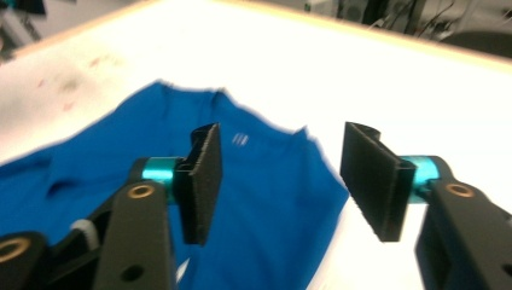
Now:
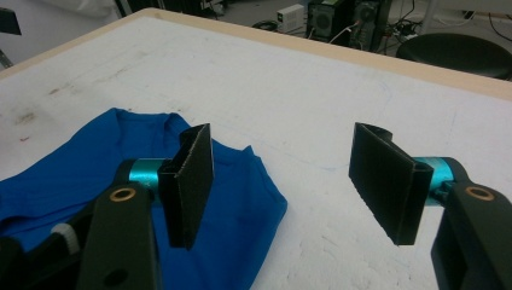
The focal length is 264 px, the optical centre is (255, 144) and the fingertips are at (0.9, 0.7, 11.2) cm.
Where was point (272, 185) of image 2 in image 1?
[331, 169]
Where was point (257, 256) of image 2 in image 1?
[321, 240]
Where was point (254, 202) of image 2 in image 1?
[312, 187]
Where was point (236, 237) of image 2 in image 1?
[295, 220]
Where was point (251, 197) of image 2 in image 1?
[309, 181]
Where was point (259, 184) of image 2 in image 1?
[317, 168]
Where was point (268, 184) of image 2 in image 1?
[327, 168]
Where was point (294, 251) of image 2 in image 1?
[357, 239]
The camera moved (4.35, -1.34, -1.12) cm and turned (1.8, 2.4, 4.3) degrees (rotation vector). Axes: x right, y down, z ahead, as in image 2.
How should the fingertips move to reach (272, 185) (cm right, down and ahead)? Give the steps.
In image 1: (331, 169)
Lens distortion: small
Corrected for the turn = (331, 169) rotated by (-1.8, -2.4, -4.3) degrees = (321, 172)
Shift in x = 321 - 272 = 49 px
Pixels from centre = 321 - 255 = 66 px
Depth = (focal length * move right - pixels from centre * move ahead) / shift = (264 * 4.35 - 66 * (-1.12)) / 49 = (1148.4 - (-73.92)) / 49 = 1222.32 / 49 = 24.9 cm
Right of the camera = (x - centre x) * depth / focal length = (272 - 255) * 24.9 / 264 = 1.6 cm
Down from the camera = (y - centre y) * depth / focal length = (185 - 144) * 24.9 / 264 = 3.9 cm
Offset = (right, down, depth) - fingertips = (1.6, 3.9, 24.9) - (0.9, 0.7, 11.2) = (0.7, 3.2, 13.7) cm
Between the fingers? no
